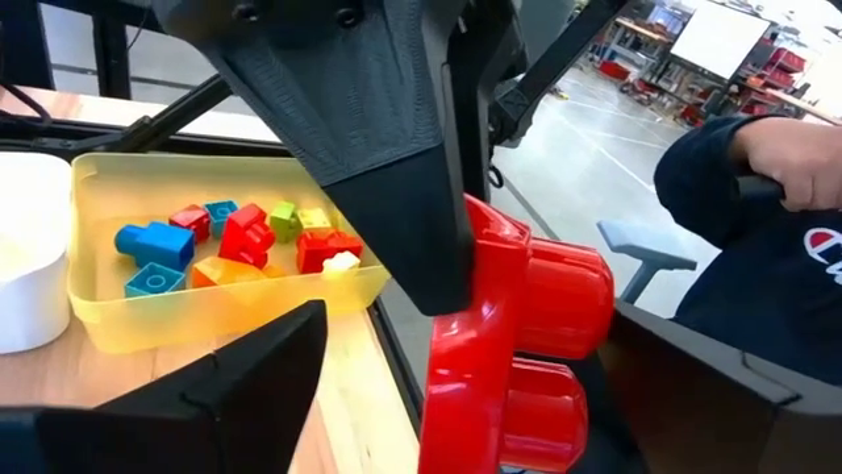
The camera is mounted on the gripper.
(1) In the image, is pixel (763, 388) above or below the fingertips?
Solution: Below.
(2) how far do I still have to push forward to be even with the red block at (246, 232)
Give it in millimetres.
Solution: 267 mm.
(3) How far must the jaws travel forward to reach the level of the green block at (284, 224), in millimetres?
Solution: 336 mm.
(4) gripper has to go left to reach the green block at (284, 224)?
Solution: Yes.
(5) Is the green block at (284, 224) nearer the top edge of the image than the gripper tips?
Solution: Yes.
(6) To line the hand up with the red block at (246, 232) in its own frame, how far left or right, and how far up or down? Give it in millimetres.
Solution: Left 172 mm, then down 68 mm.
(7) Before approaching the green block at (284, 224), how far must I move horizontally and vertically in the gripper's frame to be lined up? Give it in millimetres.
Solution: Left 160 mm, then down 83 mm.
